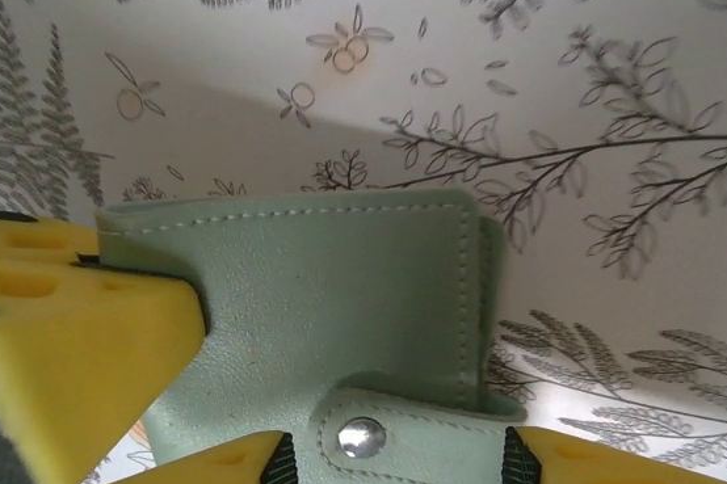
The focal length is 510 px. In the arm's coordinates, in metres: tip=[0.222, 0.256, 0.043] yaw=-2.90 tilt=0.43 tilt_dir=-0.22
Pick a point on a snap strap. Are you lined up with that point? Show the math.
Snap strap: pixel (403, 446)
Where the gripper would land: (426, 410)
Offset right in the image: about -0.004 m
Offset up in the image: about -0.009 m
Image right, in the arm's axes = (cos(yaw), sin(yaw)) = (cos(-2.90), sin(-2.90)) = (-0.971, -0.239)
Image up, in the arm's axes = (-sin(yaw), cos(yaw)) = (0.239, -0.971)
Move = offset right * image right + offset up * image up = -0.004 * (-0.971, -0.239) + (-0.009) * (0.239, -0.971) = (0.002, 0.010) m
New position = tip + move = (0.222, 0.256) + (0.002, 0.010) = (0.224, 0.266) m
Length of the move = sqrt(0.002^2 + 0.010^2) = 0.010 m
Lined up (within 0.02 m)? 0.010 < 0.02, so yes
